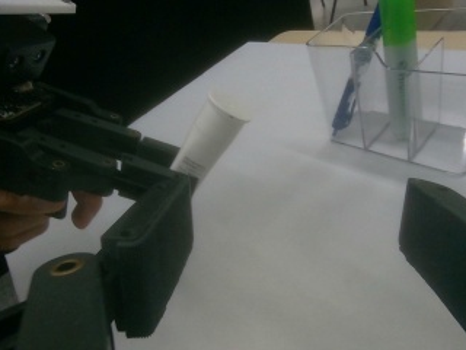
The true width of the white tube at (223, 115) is 0.02 m.
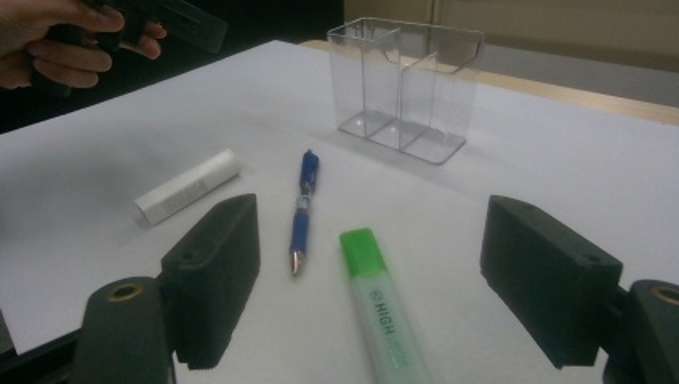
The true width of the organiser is 0.13 m.
